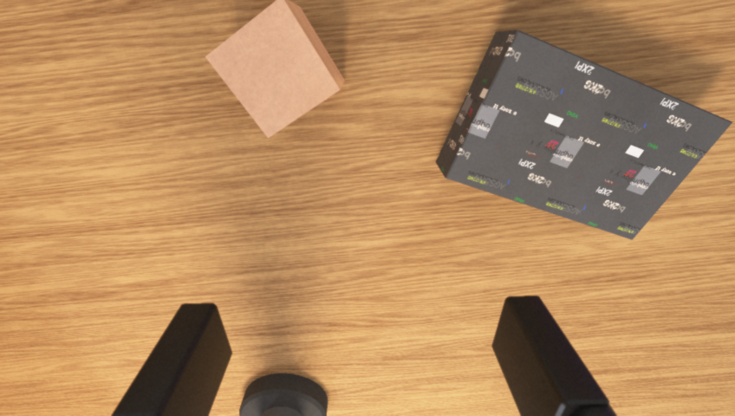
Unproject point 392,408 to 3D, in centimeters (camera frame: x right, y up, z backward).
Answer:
(2.8, -22.4, -35.7)

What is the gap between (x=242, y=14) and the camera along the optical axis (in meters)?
0.184

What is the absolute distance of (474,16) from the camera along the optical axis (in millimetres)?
185

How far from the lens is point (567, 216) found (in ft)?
0.690

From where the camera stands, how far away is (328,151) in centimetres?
22.1

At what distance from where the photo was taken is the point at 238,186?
9.16 inches

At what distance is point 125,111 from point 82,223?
10.3 centimetres

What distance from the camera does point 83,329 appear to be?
0.296 metres

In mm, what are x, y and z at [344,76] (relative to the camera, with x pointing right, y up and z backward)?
(-14, 82, -199)

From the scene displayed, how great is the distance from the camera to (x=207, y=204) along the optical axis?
0.783ft

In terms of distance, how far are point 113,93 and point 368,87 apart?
0.162 meters

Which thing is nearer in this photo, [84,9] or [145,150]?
[84,9]

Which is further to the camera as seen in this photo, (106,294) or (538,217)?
(106,294)

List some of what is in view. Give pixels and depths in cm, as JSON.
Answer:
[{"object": "cube", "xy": [276, 67], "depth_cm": 15.4}, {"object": "box", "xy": [573, 136], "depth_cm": 18.6}]

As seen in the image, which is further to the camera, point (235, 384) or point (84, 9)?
point (235, 384)

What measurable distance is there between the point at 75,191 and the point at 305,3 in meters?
0.211

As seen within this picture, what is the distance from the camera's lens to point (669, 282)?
10.95 inches

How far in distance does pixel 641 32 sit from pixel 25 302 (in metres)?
0.508
